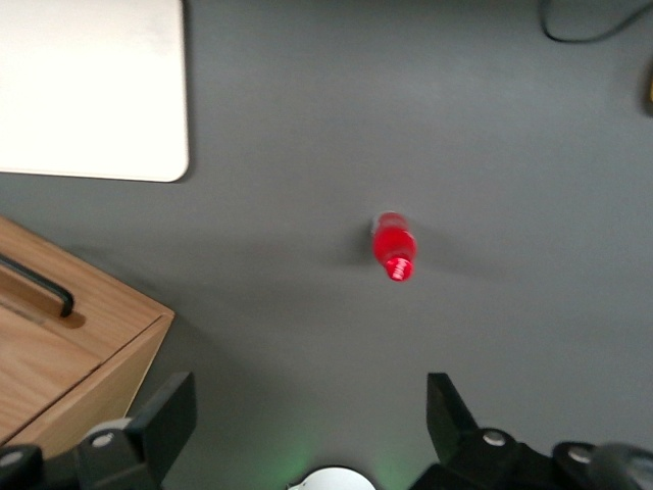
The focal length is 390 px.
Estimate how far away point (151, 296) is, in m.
0.649
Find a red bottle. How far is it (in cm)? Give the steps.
Position in the image: (393, 242)
Opposite edges: (372, 246), (416, 246)
Apparent size = 416 - 372 = 44 px
Real size ≈ 5.2 cm
Distance from the camera = focal length × real size / apparent size = 390 × 5.2 / 44 = 46.1 cm
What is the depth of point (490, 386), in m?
0.650
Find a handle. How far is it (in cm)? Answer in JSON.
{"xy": [59, 291], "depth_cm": 51.4}
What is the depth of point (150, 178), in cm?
59.0
